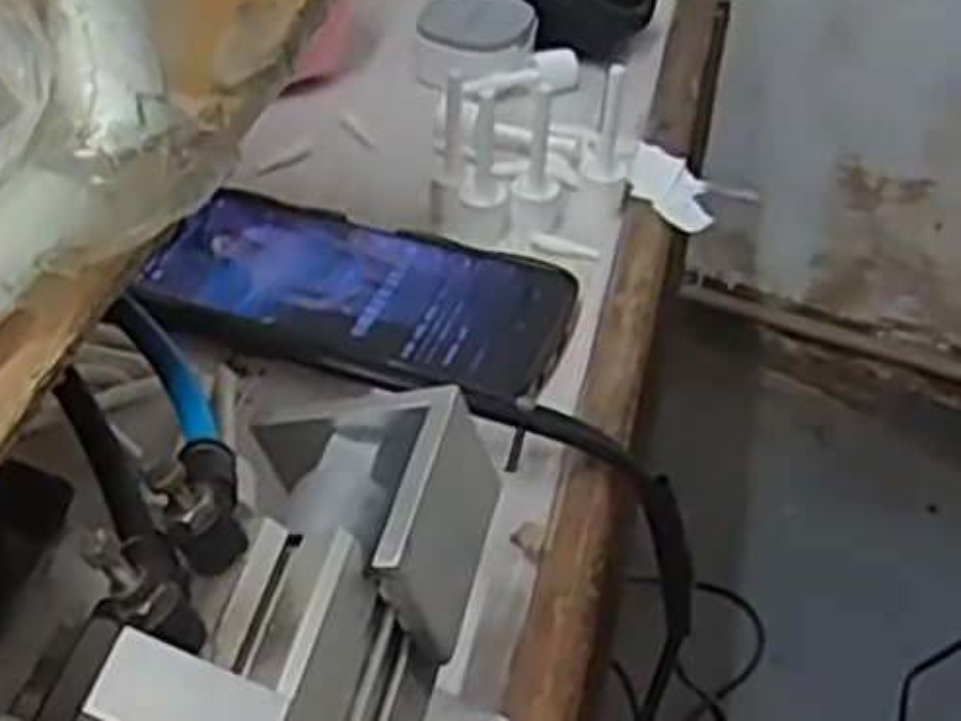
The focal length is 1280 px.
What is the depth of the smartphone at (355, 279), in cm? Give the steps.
Edge pixels: (156, 251), (565, 347)
Real size across the line of sight ≈ 16.2 cm
Size in pixels = √((565 − 156)² + (347 − 251)²) = 420 px
Distance = focal length × real size ÷ size in pixels = 1280 × 16.2 ÷ 420 = 49.4 cm
